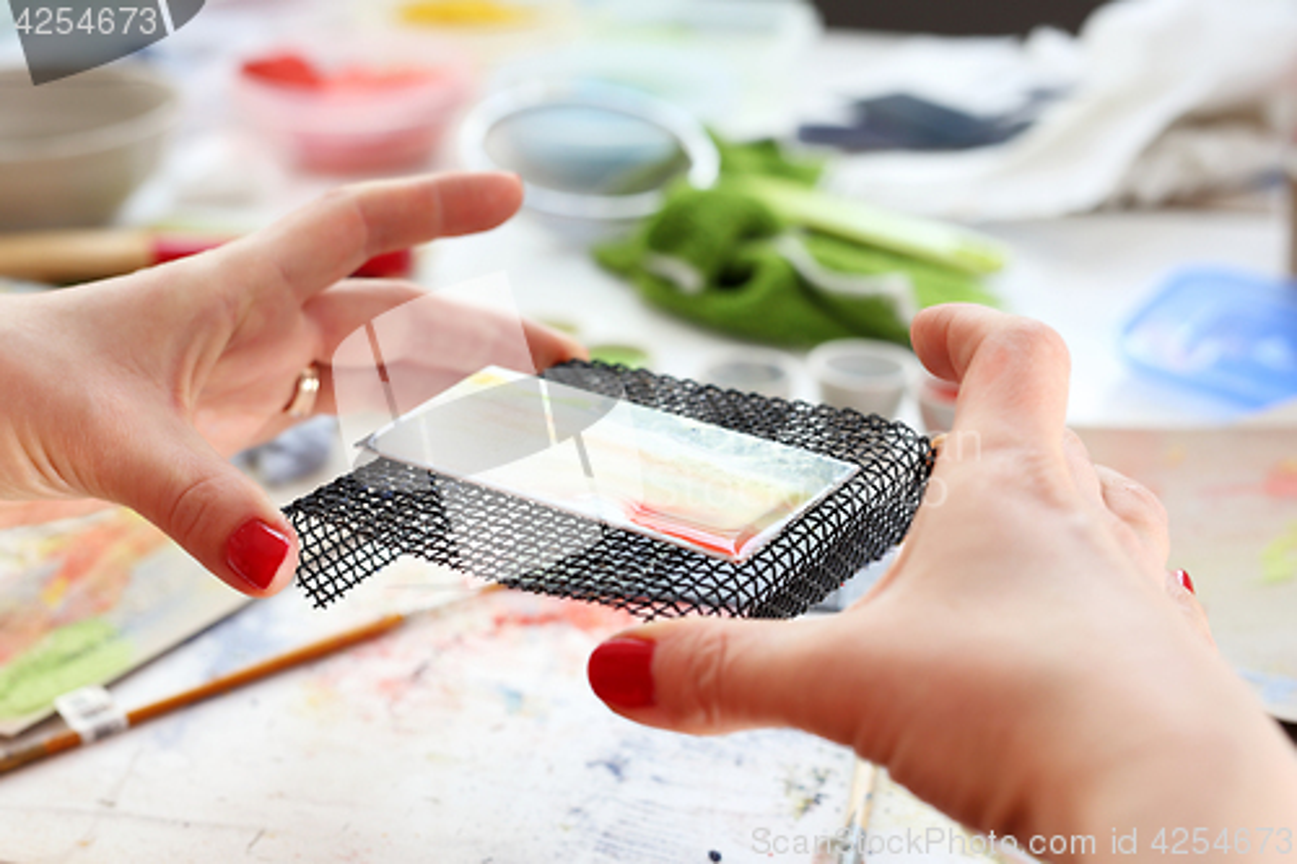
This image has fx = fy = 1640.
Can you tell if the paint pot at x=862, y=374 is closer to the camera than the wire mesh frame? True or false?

false

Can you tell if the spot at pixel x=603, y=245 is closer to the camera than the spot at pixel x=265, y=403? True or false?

false

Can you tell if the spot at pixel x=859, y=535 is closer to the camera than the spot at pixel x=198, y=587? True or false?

true

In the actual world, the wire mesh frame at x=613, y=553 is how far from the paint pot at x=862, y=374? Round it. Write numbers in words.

twenty-three centimetres

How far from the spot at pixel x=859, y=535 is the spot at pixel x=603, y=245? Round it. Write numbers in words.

thirty-six centimetres

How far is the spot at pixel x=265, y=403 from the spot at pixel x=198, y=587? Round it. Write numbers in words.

six centimetres

